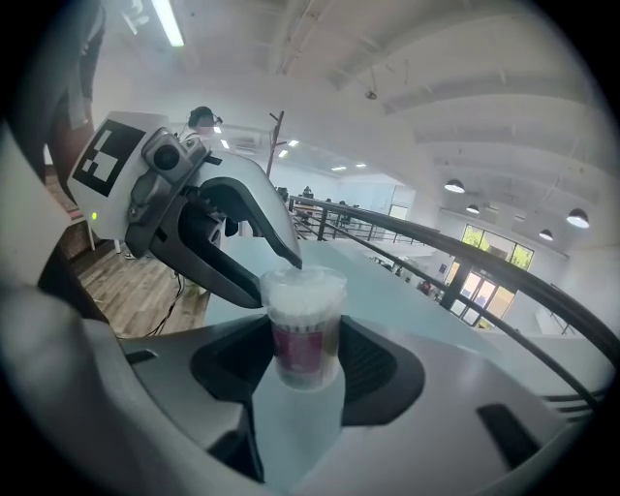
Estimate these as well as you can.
How distant is the cotton swab container @ (x=305, y=343) from pixel (x=235, y=171), in centimeters? Tell me briefly.
=> The estimated distance from the cotton swab container @ (x=305, y=343) to pixel (x=235, y=171) is 11.1 cm.
Need depth of pixel (x=406, y=287) from the camera. Give it in centimeters. Tell me briefly.
=> The camera is separated from pixel (x=406, y=287) by 51.8 cm.
depth of pixel (x=286, y=180)
Give it in centimeters. Tell me briefly.
=> Measured from the camera, pixel (x=286, y=180) is 541.2 cm away.
Please tell me the depth of pixel (x=272, y=196) as seen from the camera. Give it in centimeters. Tell me briefly.
=> The distance from the camera to pixel (x=272, y=196) is 9.1 cm.
